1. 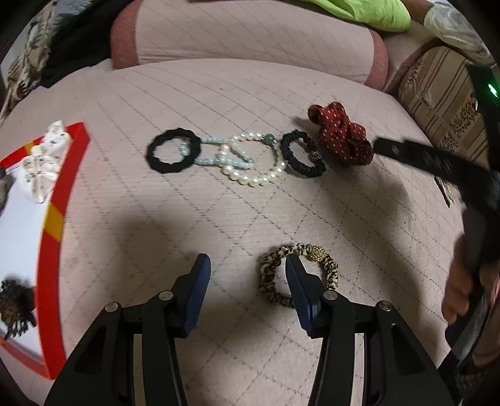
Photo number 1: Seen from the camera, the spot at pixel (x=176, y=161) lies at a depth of 17 cm.
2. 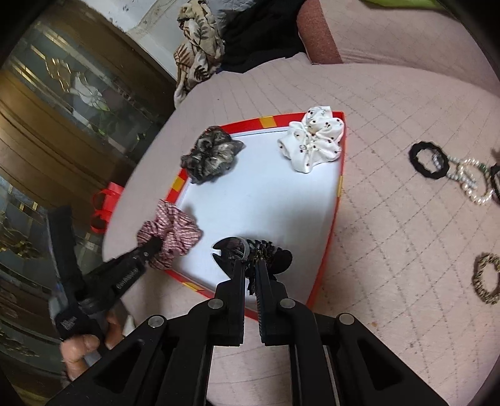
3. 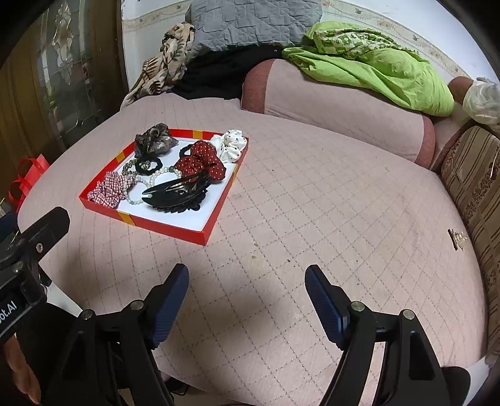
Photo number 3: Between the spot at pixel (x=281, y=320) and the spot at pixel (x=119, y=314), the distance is 17 cm.
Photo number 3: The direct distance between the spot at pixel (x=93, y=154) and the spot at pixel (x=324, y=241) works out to 61 cm.
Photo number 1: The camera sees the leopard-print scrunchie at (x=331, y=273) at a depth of 14 cm.
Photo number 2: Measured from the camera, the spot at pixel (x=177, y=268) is 26 cm away.
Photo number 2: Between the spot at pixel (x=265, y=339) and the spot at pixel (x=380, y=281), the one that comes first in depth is the spot at pixel (x=265, y=339).
